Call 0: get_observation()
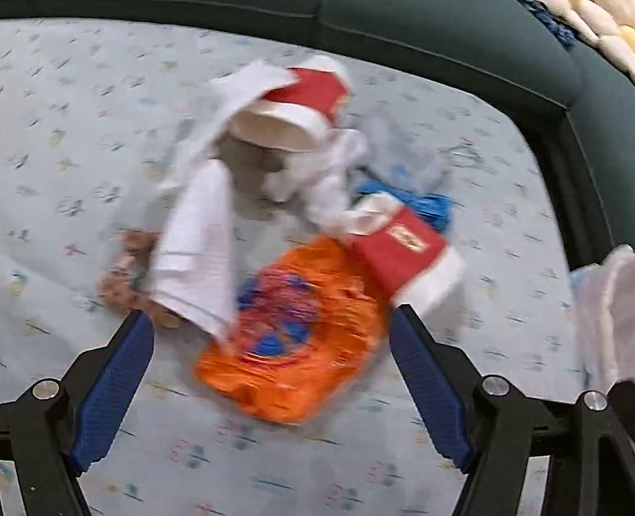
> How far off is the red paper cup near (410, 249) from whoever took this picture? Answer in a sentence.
The picture puts the red paper cup near (410, 249) at a depth of 261 millimeters.
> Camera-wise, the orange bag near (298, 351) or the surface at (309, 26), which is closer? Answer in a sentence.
Of the orange bag near (298, 351) and the surface at (309, 26), the camera is closer to the orange bag near (298, 351).
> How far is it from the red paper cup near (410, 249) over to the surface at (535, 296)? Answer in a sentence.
The 3D distance between the red paper cup near (410, 249) and the surface at (535, 296) comes to 153 millimeters.
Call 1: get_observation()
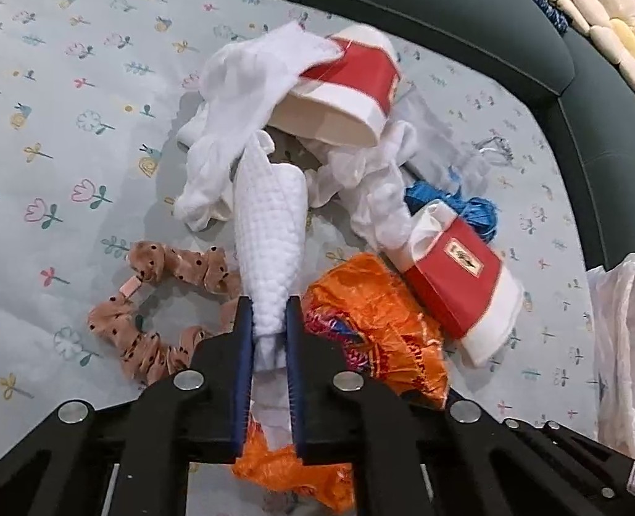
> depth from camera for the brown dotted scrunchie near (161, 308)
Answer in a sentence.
The brown dotted scrunchie near (161, 308) appears at a camera distance of 180 millimeters.
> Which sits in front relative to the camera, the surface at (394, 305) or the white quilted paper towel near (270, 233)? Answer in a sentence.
Out of the surface at (394, 305) and the white quilted paper towel near (270, 233), closest to the camera is the white quilted paper towel near (270, 233).
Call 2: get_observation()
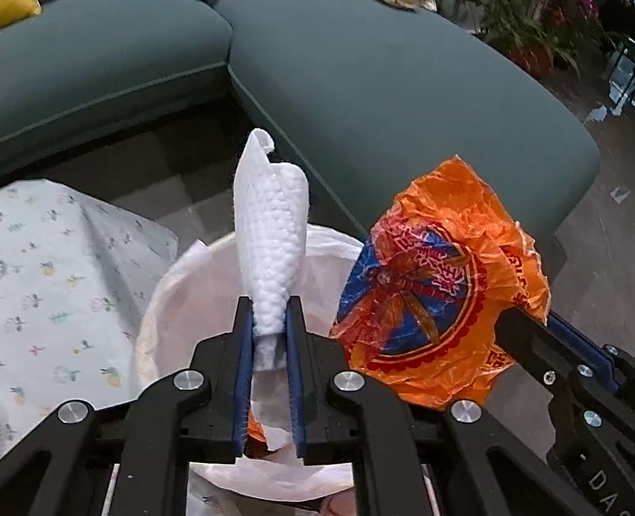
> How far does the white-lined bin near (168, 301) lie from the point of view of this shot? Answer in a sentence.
The white-lined bin near (168, 301) appears at a camera distance of 306 millimeters.
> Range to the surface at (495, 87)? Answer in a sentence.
The distance between the camera and the surface at (495, 87) comes out to 754 millimeters.
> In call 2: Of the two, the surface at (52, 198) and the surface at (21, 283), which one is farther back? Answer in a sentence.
Measured from the camera, the farther of the surface at (52, 198) and the surface at (21, 283) is the surface at (52, 198).
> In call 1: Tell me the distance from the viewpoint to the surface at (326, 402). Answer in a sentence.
The depth at the surface at (326, 402) is 79 millimeters.
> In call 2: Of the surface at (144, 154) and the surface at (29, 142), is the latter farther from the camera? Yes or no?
No
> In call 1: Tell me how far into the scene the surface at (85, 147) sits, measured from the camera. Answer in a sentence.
The distance between the camera and the surface at (85, 147) comes out to 189 millimeters.
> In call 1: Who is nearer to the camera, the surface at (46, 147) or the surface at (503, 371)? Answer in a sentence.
For the surface at (46, 147) versus the surface at (503, 371), closer to the camera is the surface at (46, 147).
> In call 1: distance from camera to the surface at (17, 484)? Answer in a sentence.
The surface at (17, 484) appears at a camera distance of 44 millimeters.
